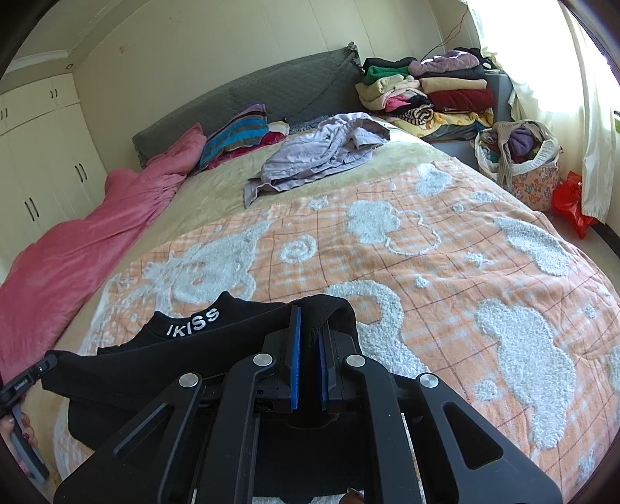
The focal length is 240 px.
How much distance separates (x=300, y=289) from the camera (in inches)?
12.59

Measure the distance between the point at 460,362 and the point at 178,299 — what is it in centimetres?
42.9

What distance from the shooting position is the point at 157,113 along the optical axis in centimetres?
168.0

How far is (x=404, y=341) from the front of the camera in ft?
0.68

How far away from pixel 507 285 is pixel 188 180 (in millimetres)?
1751

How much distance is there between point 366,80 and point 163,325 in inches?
71.74

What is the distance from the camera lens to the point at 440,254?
0.28 metres

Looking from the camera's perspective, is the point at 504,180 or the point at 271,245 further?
the point at 504,180

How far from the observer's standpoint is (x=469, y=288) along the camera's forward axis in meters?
0.23

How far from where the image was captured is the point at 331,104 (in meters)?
1.58

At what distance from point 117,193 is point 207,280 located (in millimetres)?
1165

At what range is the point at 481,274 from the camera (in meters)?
0.23

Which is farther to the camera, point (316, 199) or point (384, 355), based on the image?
point (316, 199)

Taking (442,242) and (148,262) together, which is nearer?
(442,242)

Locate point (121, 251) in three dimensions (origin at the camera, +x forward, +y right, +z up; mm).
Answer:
(741, -751, 12)

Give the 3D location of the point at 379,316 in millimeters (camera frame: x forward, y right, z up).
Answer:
(242, 77, -67)

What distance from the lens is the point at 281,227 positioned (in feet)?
1.51
